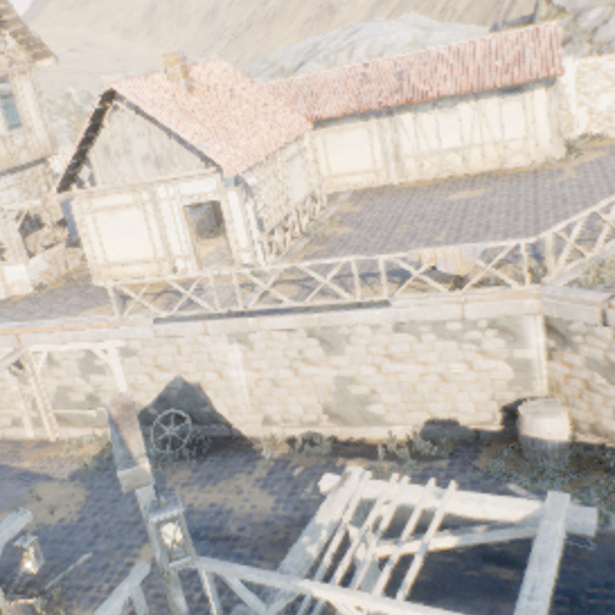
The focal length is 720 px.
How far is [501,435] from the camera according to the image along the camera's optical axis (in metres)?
16.5

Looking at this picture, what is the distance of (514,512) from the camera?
31.2 ft

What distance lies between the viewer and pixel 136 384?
742 inches

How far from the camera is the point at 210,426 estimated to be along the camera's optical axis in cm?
1860

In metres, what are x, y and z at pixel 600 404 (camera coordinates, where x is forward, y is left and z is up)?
(14.98, -5.72, -1.89)

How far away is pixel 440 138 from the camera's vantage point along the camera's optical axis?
88.2ft

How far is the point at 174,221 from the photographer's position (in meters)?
20.7

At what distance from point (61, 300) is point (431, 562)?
44.7ft

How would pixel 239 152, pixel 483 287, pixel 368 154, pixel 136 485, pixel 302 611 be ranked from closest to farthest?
pixel 136 485
pixel 302 611
pixel 483 287
pixel 239 152
pixel 368 154

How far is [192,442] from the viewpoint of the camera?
18704 millimetres

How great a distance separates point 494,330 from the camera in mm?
15666

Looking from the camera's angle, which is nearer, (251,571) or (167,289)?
(251,571)

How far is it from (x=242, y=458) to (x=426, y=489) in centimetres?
827

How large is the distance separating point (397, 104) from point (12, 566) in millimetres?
19264

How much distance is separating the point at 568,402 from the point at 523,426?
1168mm

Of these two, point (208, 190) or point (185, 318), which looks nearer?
point (185, 318)

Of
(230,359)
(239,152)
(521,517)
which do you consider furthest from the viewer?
(239,152)

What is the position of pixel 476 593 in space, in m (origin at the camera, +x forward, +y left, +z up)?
(12.40, -2.73, -4.71)

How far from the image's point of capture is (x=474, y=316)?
15543mm

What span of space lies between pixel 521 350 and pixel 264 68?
102 ft

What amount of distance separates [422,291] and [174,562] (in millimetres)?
11524

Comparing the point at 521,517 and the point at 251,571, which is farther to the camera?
the point at 521,517

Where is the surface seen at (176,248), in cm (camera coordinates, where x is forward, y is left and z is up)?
(2103, 393, 176)
